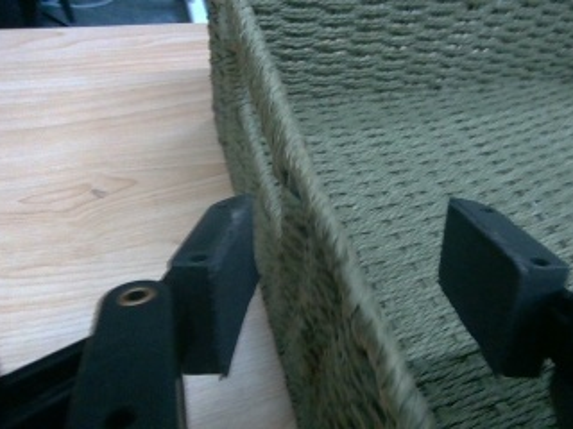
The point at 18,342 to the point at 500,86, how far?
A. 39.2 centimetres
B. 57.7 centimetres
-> A
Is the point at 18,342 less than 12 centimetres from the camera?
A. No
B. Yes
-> A
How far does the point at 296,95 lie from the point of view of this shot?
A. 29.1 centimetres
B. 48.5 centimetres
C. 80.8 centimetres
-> A
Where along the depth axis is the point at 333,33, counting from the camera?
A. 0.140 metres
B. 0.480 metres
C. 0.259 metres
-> C
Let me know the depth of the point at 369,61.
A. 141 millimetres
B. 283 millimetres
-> B
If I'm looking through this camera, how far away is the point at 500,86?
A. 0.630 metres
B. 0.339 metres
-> B
